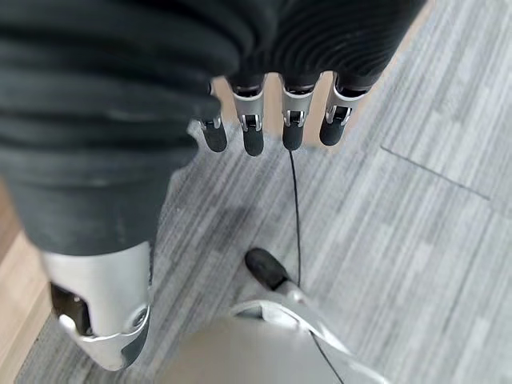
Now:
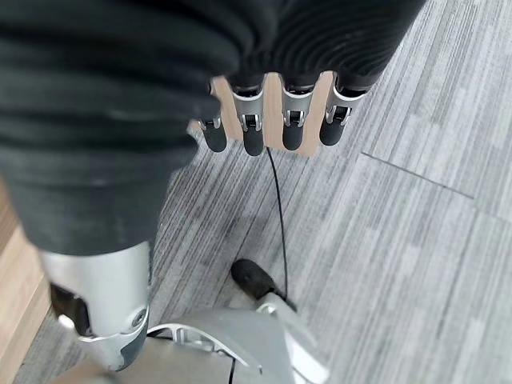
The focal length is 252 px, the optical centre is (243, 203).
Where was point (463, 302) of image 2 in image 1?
[471, 300]
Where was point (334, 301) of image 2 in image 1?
[344, 293]
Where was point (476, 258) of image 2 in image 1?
[487, 258]
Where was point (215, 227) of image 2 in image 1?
[230, 216]
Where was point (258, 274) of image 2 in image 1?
[271, 264]
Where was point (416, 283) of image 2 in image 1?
[426, 280]
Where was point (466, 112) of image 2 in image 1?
[489, 112]
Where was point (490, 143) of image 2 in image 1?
[509, 145]
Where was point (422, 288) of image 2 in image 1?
[431, 285]
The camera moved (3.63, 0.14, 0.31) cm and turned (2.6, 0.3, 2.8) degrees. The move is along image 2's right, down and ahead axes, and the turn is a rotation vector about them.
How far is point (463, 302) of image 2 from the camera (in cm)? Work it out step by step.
Same point in image 1: (471, 300)
Lens distortion: small
With the camera's turn undone = (471, 300) rotated by (-2.6, -0.3, -2.8) degrees = (477, 301)
Shift in x = 477 − 463 = 14 px
Pixels from centre = 477 − 243 = 234 px
Depth = (focal length × move right − pixels from centre × move ahead) / shift = (252 × 3.63 − 234 × 0.31) / 14 = (914.76 − 72.54) / 14 = 842.22 / 14 = 60.2 cm
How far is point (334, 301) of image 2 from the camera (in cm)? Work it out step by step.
Same point in image 1: (344, 293)
Lens distortion: small
With the camera's turn undone = (344, 293) rotated by (-2.6, -0.3, -2.8) degrees = (349, 301)
Shift in x = 349 − 334 = 15 px
Pixels from centre = 349 − 243 = 106 px
Depth = (focal length × move right − pixels from centre × move ahead) / shift = (252 × 3.63 − 106 × 0.31) / 15 = (914.76 − 32.86) / 15 = 881.9 / 15 = 58.8 cm
